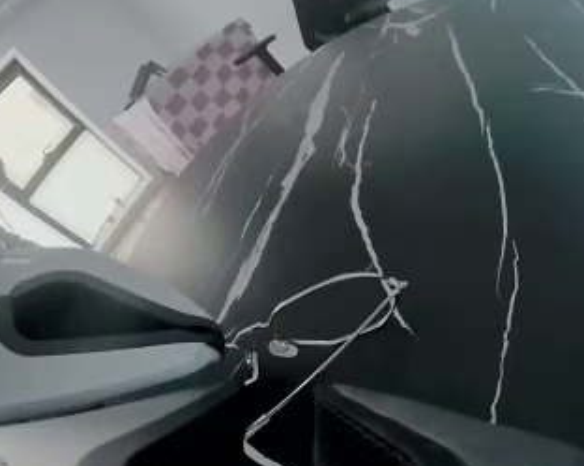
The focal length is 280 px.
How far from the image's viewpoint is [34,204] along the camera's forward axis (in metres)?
2.095

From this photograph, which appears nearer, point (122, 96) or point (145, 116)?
point (145, 116)

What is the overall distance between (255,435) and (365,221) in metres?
0.138

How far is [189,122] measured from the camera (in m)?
1.159

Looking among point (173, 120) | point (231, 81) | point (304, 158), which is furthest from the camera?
point (231, 81)

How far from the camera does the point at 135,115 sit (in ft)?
3.988

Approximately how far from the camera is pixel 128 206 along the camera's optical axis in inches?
102.91

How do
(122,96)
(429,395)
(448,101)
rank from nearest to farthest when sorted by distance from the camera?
1. (429,395)
2. (448,101)
3. (122,96)

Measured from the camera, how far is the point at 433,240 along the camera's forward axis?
5.54 inches

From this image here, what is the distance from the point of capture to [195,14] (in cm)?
186.9

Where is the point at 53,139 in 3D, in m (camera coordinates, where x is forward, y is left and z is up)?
(2.128, 2.270, 0.923)

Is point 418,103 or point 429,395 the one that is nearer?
point 429,395

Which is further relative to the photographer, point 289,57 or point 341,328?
point 289,57

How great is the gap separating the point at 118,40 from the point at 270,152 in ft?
9.861

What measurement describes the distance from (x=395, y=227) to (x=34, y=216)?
3.134 meters

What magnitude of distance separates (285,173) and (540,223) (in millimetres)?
193

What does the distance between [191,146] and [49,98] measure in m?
2.216

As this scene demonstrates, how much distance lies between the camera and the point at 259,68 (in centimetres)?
131.3

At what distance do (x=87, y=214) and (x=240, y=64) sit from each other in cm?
232.1

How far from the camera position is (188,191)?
1.138 feet

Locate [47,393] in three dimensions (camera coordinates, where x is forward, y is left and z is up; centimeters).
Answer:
(6.3, 7.7, -5.0)

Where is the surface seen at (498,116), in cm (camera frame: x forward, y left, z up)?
(16.0, -14.0, 8.0)

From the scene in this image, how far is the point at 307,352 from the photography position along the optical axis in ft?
0.463
